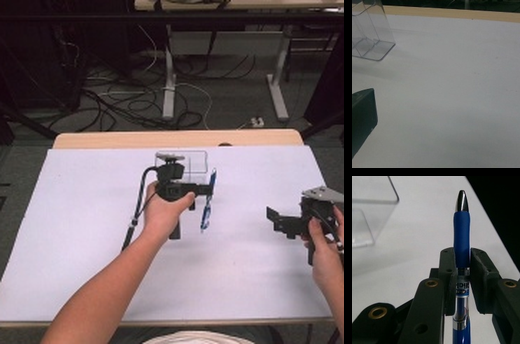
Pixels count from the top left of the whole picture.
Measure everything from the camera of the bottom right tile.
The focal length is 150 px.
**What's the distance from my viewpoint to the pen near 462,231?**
9.7 centimeters from the camera.

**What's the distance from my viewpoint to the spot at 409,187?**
29.1 centimeters from the camera.

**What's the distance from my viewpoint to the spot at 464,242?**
9.7 centimeters from the camera.

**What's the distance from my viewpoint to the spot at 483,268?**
8.0 centimeters from the camera.

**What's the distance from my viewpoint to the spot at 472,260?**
9.7 centimeters from the camera.

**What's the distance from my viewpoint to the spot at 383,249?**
21.4 centimeters from the camera.

